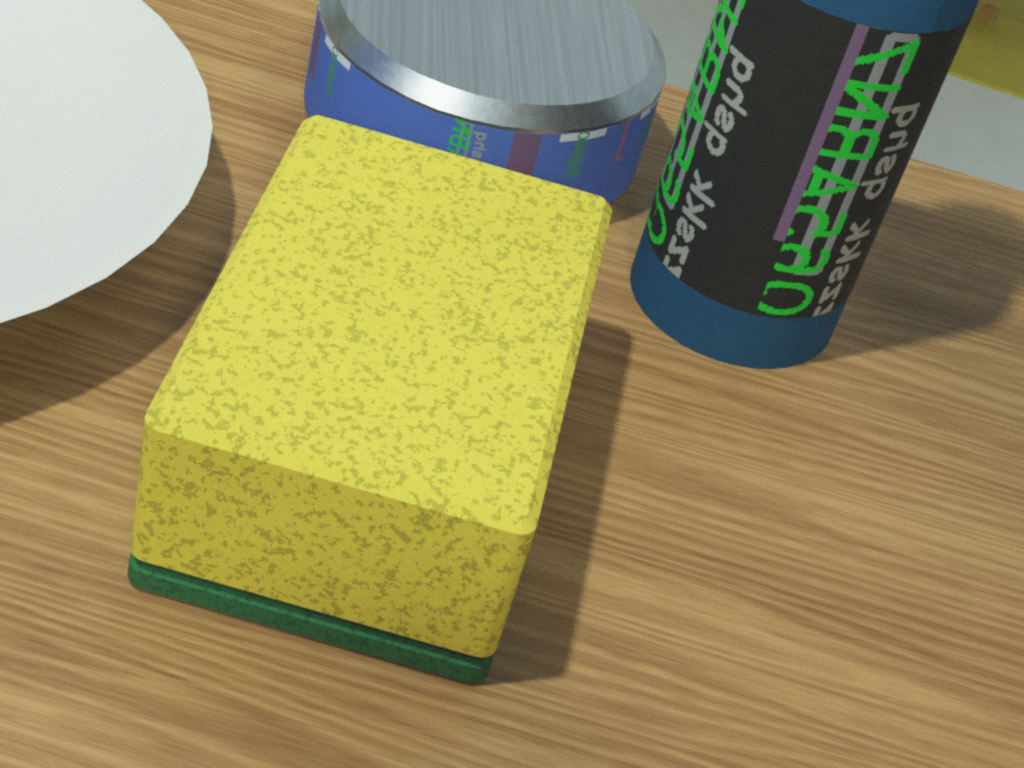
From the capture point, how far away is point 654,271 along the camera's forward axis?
0.39m

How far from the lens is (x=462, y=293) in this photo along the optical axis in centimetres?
31.9

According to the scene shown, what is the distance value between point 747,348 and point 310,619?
0.13 metres

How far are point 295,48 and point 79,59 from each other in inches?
2.70

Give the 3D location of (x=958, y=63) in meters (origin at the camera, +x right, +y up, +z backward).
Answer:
(0.528, 0.379, -2.049)

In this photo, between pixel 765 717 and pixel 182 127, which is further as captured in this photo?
pixel 182 127

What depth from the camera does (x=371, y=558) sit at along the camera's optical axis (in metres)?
0.29

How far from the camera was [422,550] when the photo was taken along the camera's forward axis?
284 millimetres

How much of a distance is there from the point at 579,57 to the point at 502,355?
12.3 centimetres

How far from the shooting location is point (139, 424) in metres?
0.33

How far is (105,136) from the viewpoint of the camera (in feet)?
1.25

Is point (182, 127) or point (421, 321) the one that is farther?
point (182, 127)

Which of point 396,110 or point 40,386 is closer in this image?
point 40,386

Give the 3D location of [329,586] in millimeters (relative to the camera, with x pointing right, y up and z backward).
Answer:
(-31, -34, -293)

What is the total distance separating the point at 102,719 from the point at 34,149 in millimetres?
153

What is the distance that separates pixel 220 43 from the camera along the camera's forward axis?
443mm

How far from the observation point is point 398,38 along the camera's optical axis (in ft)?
1.29
